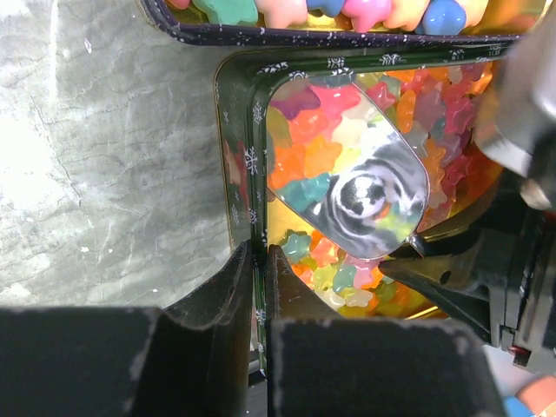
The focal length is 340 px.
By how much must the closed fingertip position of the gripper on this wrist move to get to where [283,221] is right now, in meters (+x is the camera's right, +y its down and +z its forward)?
(0.009, -0.012, 0.030)

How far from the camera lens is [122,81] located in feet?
0.440

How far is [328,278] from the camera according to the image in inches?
8.63

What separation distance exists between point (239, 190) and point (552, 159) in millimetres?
104

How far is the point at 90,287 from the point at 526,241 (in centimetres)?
19.1

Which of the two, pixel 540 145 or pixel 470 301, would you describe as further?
pixel 470 301

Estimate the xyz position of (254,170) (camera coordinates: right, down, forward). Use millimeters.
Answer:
(-7, -14, 116)

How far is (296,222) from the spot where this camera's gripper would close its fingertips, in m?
0.040

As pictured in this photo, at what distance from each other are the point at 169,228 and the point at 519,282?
0.150 meters

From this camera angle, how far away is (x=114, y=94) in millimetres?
135

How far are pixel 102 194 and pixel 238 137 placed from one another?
0.232 ft

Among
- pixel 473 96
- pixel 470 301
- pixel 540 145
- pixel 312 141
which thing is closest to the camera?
pixel 540 145

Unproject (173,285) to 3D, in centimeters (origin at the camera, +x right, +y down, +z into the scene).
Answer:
(-5.8, 4.2, 19.1)

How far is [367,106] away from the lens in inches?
5.86

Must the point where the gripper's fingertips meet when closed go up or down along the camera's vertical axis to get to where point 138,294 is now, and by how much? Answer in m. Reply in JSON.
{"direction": "down", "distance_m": 0.028}

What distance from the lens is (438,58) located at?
128mm

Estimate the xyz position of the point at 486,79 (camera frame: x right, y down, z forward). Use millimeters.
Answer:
(122, -77, 196)

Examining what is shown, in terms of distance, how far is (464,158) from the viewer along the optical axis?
222mm

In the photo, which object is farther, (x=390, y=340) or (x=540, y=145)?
(x=540, y=145)

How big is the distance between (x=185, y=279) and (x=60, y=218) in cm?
7.1

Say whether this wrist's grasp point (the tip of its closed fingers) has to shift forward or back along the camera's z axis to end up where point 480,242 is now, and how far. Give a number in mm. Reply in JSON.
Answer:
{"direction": "back", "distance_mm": 22}

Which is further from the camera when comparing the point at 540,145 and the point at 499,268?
the point at 499,268

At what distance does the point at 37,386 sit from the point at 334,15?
0.154 m

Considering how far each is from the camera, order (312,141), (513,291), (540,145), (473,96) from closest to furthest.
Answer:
1. (540,145)
2. (513,291)
3. (312,141)
4. (473,96)

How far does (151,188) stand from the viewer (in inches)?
6.28

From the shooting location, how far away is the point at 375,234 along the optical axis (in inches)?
7.24

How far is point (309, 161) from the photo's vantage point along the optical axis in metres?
0.152
